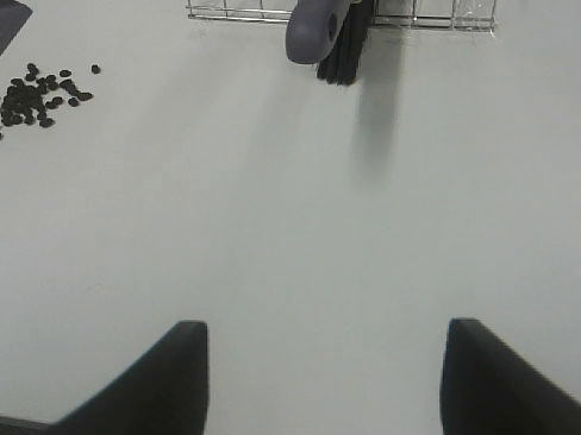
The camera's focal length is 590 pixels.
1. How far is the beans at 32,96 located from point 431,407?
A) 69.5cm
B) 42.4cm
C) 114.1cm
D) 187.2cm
B
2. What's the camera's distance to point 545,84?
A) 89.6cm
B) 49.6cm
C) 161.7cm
B
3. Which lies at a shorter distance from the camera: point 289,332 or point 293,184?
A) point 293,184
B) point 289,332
B
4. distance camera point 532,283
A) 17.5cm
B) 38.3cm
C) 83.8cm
B
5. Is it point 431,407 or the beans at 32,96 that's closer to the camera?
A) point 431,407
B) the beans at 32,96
A
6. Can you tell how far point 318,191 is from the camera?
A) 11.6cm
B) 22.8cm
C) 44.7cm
C
